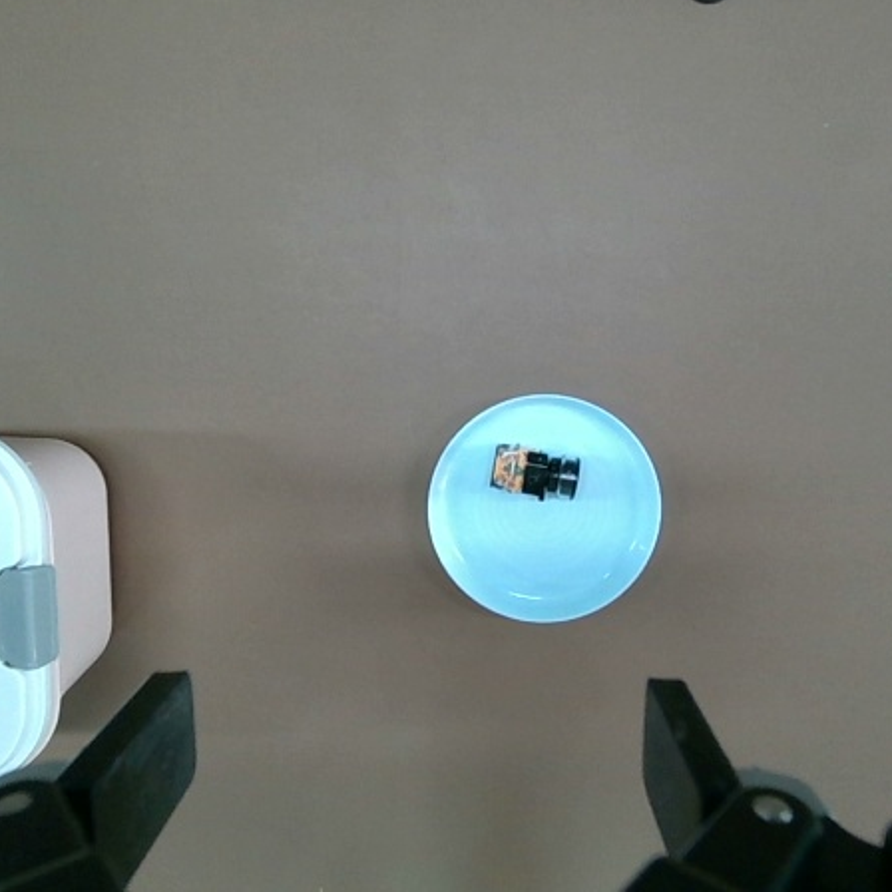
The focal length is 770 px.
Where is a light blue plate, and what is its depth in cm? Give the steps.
Pixel: (540, 562)
Endpoints: (429, 508), (660, 508)
Apparent span = 660 - 429 = 231 px
True span ~ 18.4 cm
Distance from the camera = focal length * true span / apparent span = 770 * 18.4 / 231 = 61.3 cm
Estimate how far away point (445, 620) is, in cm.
64.0
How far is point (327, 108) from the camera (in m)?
0.600
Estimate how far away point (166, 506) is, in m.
0.634
